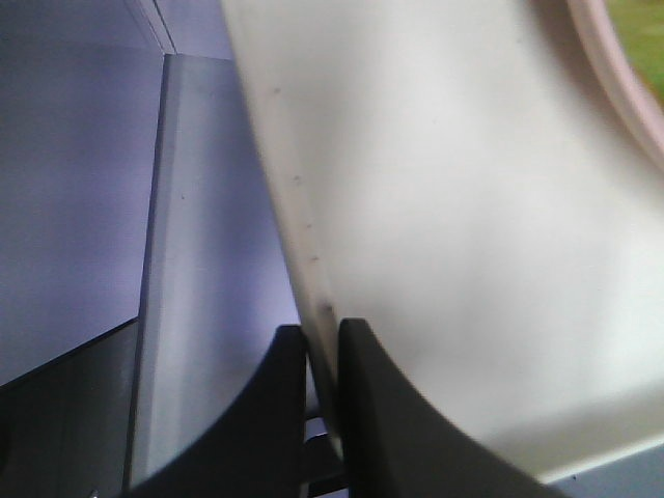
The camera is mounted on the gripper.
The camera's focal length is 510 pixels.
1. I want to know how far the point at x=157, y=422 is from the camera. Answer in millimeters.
roughly 1012mm
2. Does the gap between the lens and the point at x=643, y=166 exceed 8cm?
yes
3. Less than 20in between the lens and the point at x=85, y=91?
no
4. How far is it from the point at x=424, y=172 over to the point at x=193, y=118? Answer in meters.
roughly 0.976m
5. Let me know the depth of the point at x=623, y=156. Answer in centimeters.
roughly 14.5cm
